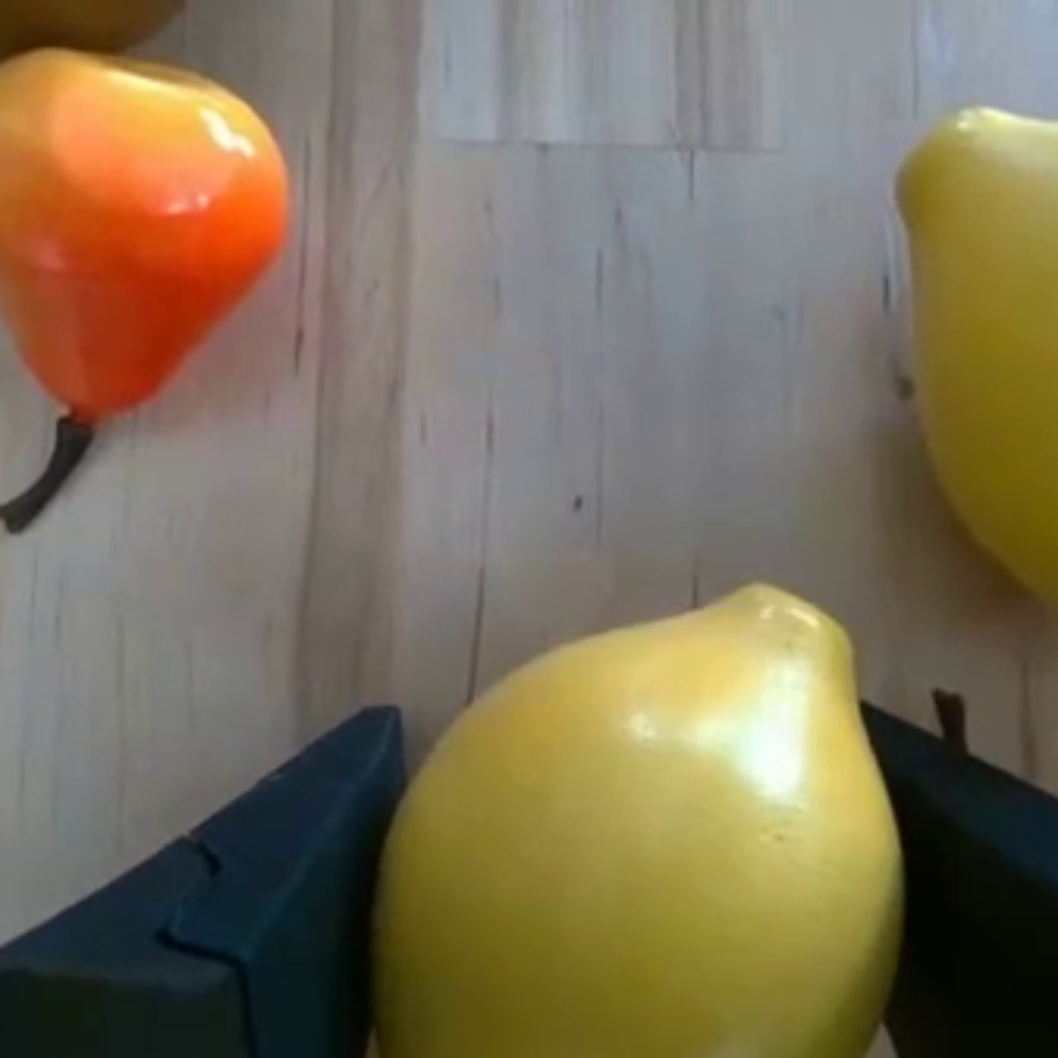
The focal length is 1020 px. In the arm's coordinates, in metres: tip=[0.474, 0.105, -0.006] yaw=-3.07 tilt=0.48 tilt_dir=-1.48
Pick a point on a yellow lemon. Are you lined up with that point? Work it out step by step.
Yellow lemon: at (642, 855)
Going straight down, the gripper lands at: (628, 738)
Error right in the image ≈ -0.002 m
Error up in the image ≈ -0.007 m
Image right, in the arm's axes = (cos(yaw), sin(yaw)) = (cos(-3.07), sin(-3.07)) = (-0.997, -0.072)
Image up, in the arm's axes = (-sin(yaw), cos(yaw)) = (0.072, -0.997)
Move = error right × image right + error up × image up = -0.002 × (-0.997, -0.072) + (-0.007) × (0.072, -0.997) = (0.001, 0.007) m
Target = tip + move = (0.474, 0.105) + (0.001, 0.007) = (0.475, 0.112) m
Length of the move = √(0.001² + 0.007²) = 0.007 m
Lined up (within 0.02 m)? 0.007 < 0.02, so yes
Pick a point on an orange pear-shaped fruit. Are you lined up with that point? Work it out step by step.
Orange pear-shaped fruit: at (111, 189)
Going straight down, the gripper lands at: (628, 738)
Error right in the image ≈ -0.047 m
Error up in the image ≈ 0.047 m
Image right, in the arm's axes = (cos(yaw), sin(yaw)) = (cos(-3.07), sin(-3.07)) = (-0.997, -0.072)
Image up, in the arm's axes = (-sin(yaw), cos(yaw)) = (0.072, -0.997)
Move = error right × image right + error up × image up = -0.047 × (-0.997, -0.072) + 0.047 × (0.072, -0.997) = (0.050, -0.043) m
Target = tip + move = (0.474, 0.105) + (0.050, -0.043) = (0.524, 0.062) m
Length of the move = √(0.050² + (-0.043)²) = 0.066 m
Lined up (within 0.02 m)? 0.066 ≥ 0.02, so no
